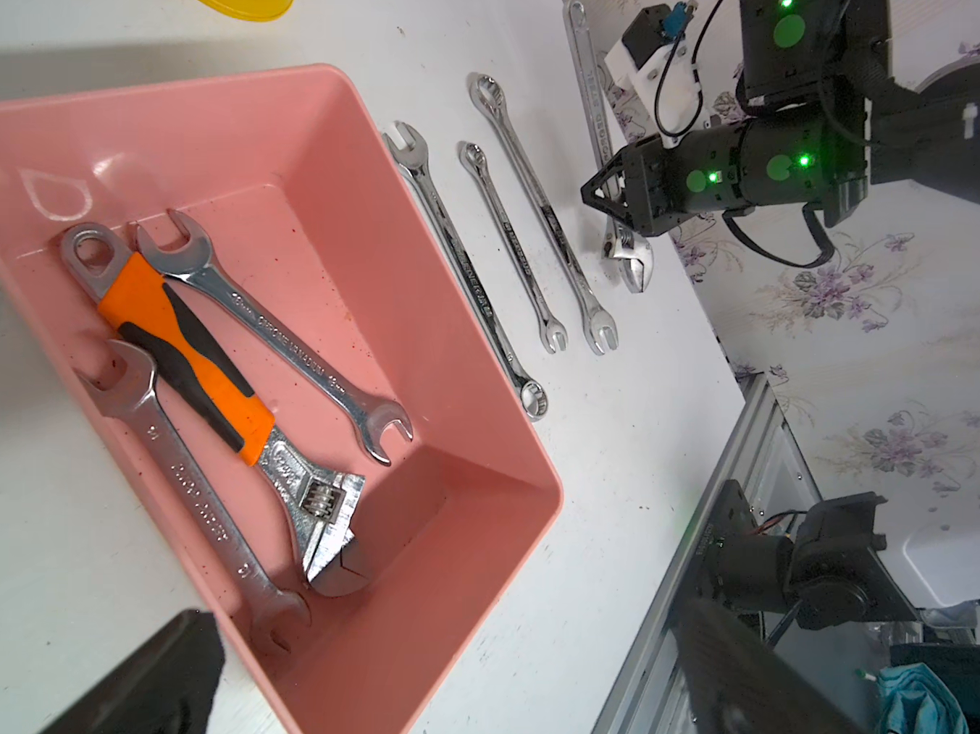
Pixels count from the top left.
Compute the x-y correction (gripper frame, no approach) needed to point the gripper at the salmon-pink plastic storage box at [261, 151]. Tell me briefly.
Move the gripper 9.9 cm left and 6.2 cm up.

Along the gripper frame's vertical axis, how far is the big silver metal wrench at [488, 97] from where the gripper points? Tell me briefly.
The gripper should go 8.2 cm up.

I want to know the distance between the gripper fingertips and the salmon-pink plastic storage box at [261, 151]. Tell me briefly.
Roughly 23.6 cm.

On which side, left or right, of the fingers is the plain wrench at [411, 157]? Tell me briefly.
Looks like left.

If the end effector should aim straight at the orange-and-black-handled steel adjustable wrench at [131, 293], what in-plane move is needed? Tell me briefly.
The offset is 14.3 cm left and 1.3 cm up.

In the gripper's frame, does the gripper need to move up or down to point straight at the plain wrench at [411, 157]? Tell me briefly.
It's up.

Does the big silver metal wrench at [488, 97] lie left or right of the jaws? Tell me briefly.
Right, as far as I can tell.

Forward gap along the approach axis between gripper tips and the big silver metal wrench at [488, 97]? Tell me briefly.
42.0 cm ahead.

